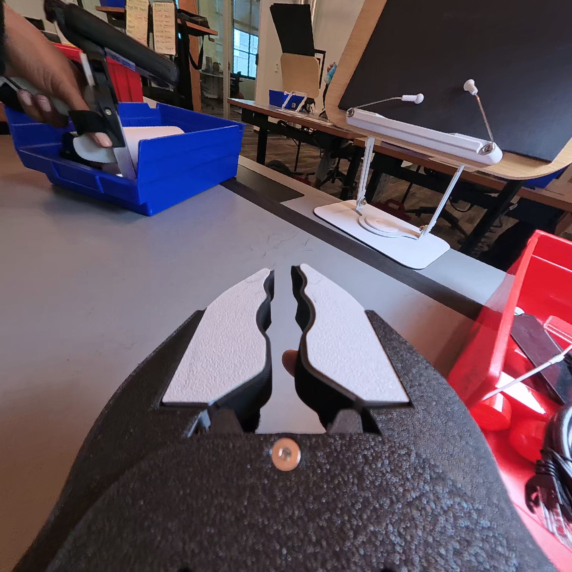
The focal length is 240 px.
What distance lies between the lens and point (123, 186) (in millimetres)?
311

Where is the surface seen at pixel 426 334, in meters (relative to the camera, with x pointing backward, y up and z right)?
(-0.261, -0.053, 0.153)

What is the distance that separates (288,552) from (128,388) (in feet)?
0.178

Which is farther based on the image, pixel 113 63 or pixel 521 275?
pixel 113 63

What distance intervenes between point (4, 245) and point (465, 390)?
427mm

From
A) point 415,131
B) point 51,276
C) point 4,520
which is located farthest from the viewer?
point 415,131

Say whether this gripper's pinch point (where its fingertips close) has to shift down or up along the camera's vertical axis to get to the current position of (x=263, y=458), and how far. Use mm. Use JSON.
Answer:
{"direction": "down", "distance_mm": 44}

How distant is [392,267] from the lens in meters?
0.355

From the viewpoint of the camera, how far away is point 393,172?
1.495 meters

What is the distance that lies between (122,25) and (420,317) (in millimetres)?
4288

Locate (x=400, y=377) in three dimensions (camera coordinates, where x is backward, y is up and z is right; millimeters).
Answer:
(-69, -26, 33)

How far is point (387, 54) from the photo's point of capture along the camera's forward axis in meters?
0.340

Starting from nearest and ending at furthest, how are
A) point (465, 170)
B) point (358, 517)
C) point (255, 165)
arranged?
point (358, 517)
point (255, 165)
point (465, 170)

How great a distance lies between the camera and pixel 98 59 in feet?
0.882

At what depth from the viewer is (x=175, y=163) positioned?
350mm

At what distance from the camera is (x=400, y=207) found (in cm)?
188.4

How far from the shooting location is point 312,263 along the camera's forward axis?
13.04 inches

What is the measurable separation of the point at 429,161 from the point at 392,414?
61.71 inches

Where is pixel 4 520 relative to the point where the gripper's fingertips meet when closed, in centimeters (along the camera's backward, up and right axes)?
(2.8, -12.2, -13.5)

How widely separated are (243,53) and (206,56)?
735 millimetres

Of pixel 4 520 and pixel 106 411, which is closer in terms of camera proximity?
pixel 106 411

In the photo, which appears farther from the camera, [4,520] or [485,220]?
[485,220]

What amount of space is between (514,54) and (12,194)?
65.5cm

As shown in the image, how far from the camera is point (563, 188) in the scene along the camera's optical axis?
1260 millimetres

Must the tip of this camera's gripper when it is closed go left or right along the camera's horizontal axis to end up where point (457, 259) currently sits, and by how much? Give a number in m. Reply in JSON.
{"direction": "right", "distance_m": 0.293}

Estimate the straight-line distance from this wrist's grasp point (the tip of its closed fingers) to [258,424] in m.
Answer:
0.108

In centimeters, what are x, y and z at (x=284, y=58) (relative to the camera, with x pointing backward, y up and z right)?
(-173.8, 164.8, -0.8)
